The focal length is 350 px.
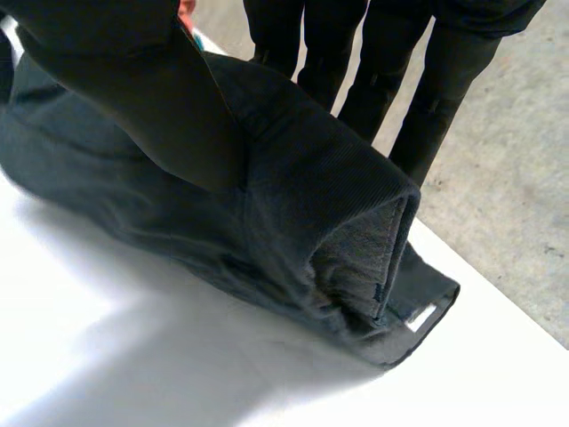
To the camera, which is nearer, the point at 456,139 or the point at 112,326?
the point at 112,326

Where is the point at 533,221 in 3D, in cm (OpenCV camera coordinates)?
(42.0, 1.9, 57.7)

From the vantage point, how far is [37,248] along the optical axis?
0.279 m

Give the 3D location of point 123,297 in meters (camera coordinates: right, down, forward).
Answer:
(-0.130, 0.071, 0.286)

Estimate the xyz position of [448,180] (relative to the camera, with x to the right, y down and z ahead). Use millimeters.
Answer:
(304, -55, 634)

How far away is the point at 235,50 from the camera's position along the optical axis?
815 millimetres

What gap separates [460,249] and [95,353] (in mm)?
606

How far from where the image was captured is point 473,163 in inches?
23.95

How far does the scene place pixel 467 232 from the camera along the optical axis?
2.070 feet

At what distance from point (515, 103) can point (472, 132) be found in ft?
0.242

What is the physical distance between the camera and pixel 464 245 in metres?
0.637

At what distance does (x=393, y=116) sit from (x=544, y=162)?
0.256 metres

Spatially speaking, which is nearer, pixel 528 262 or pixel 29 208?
pixel 29 208

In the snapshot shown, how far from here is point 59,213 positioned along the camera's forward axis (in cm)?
30.6

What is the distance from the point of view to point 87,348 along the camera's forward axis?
250 mm

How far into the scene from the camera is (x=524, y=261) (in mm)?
592

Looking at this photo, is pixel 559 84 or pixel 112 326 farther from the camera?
pixel 559 84

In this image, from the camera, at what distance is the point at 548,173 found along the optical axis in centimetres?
55.6

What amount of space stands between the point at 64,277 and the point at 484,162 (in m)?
0.630

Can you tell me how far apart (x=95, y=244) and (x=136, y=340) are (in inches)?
3.70

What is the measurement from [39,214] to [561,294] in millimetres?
737
